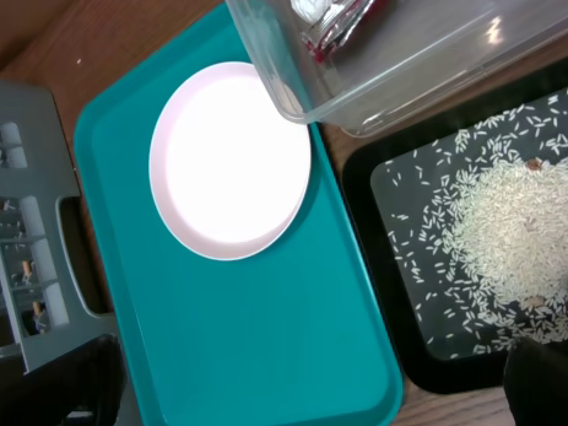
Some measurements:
Prompt: Camera-to-surface at (416, 61) range? Don't use digits.
Response: twenty-two centimetres

Prompt: how far away is the surface at (423, 160) from the camera in this shot
Don't use digits.
Response: thirty-one centimetres

Prompt: Less than 28 centimetres from the camera: is that where the surface at (204, 194) is?
Response: no

